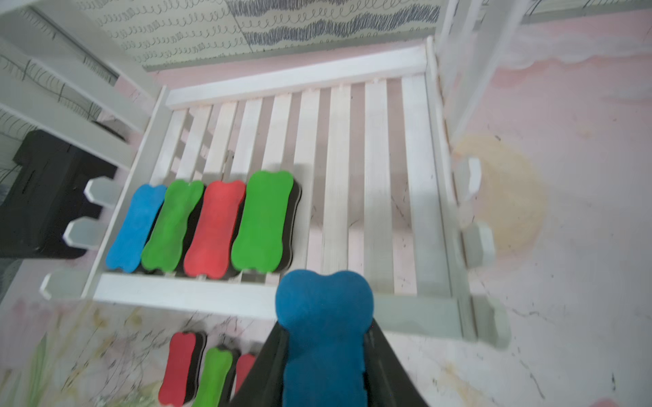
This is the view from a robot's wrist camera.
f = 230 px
front-most of the blue eraser seen at <324, 310>, point <434, 53>	blue eraser seen at <324, 310>
farther from viewpoint point <469, 23> vs point <301, 376>	point <469, 23>
sensor-to-point <54, 376> distance (cm)	33.2
point <540, 151> depth from viewpoint (cm)	28.1
estimated depth of point <147, 392> (cm)	29.4
